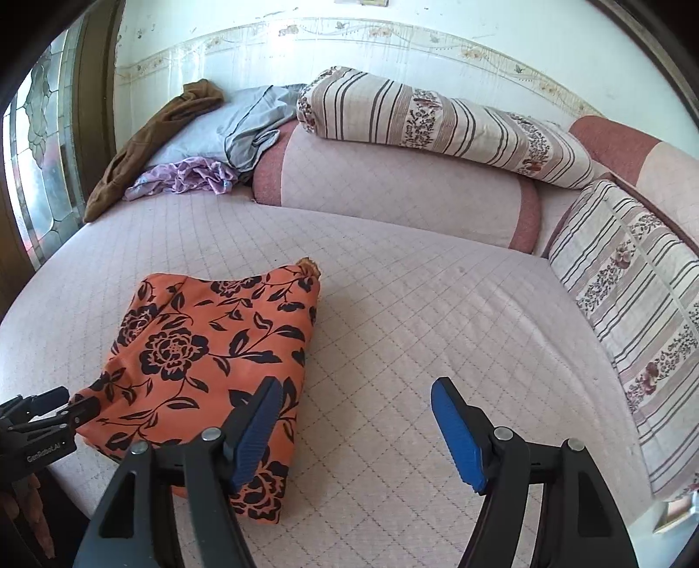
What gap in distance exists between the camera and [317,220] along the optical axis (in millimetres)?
545

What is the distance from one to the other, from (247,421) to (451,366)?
294mm

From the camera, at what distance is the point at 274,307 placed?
1.001ft

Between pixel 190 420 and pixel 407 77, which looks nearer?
pixel 190 420

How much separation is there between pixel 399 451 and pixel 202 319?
259 mm

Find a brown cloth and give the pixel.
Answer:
(144, 144)

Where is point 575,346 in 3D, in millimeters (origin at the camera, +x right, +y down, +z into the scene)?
(440, 81, 394)

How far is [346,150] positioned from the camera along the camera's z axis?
1.948 ft

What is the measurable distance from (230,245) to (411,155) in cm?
48.6

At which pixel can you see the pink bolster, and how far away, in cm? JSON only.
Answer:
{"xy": [393, 192], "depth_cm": 64.9}

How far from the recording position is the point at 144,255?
1.233 feet

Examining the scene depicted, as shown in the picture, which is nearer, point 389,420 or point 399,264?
point 389,420

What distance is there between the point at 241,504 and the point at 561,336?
0.563 meters

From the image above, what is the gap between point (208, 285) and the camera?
31.4 cm

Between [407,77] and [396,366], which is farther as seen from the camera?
[407,77]

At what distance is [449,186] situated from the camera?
0.639 m

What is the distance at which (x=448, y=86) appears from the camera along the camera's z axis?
0.571 m

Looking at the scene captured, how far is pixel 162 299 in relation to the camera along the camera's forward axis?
0.885 feet

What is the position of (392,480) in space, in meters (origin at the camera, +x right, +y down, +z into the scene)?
(0.037, 0.166, 0.215)
